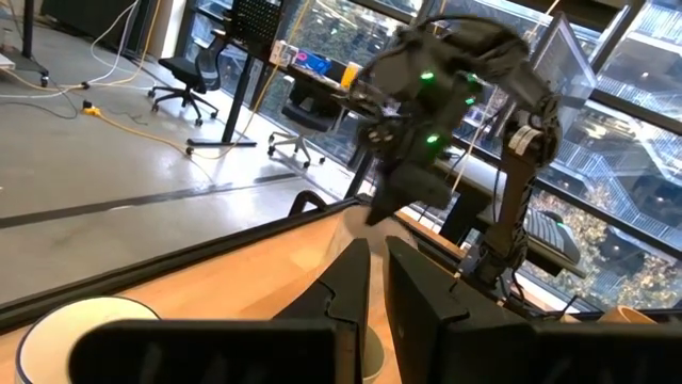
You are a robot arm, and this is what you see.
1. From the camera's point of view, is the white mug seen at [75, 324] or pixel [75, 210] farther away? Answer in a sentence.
Of pixel [75, 210] and the white mug seen at [75, 324], the one sitting further away is pixel [75, 210].
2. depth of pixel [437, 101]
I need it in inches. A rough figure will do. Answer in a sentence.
The depth of pixel [437, 101] is 15 inches.
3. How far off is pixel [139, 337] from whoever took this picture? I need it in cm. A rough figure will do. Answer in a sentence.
The distance from the camera to pixel [139, 337] is 3 centimetres.
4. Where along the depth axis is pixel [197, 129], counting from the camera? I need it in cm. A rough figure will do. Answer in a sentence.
In camera coordinates, pixel [197, 129] has a depth of 318 centimetres.
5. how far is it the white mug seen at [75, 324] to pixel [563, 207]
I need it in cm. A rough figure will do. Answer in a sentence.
Between the white mug seen at [75, 324] and pixel [563, 207], the distance is 354 centimetres.
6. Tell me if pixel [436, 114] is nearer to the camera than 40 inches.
yes
